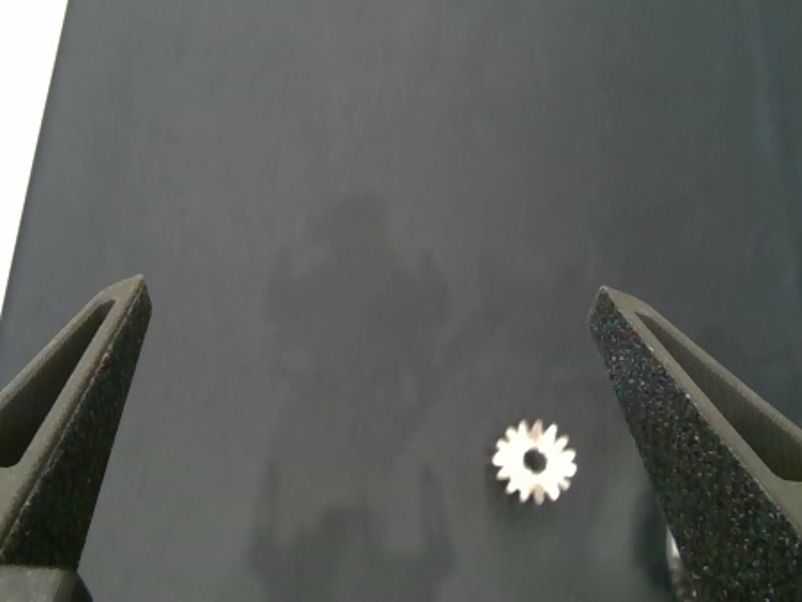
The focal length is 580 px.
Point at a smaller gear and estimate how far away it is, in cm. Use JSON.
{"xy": [534, 464], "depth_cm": 39.8}
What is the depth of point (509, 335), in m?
0.427
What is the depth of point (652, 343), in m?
0.102
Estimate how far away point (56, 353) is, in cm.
9.5
